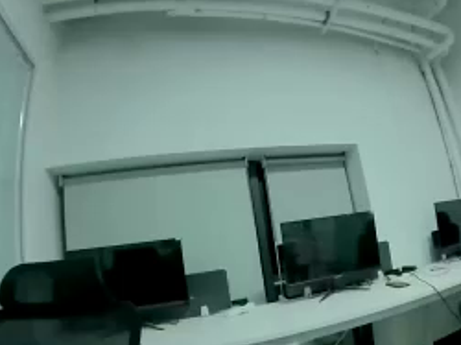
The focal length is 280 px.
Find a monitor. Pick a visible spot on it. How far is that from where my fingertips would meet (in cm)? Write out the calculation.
Where the fingertips would meet: at (282, 342), depth ≈ 11.0 cm
Monitor: at (330, 248), depth ≈ 173.0 cm
Ahead = object depth - fingertip depth = 173.0 - 11.0 = 162.0 cm
Right of the fingertips ≈ 42.3 cm
Down from the fingertips ≈ 16.0 cm
Distance = √(ahead² + right² + down²) = √(162.0² + 42.3² + 16.0²) = 168.2 cm
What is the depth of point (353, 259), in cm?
175.9
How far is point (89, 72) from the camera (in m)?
1.797
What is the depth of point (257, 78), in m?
2.138
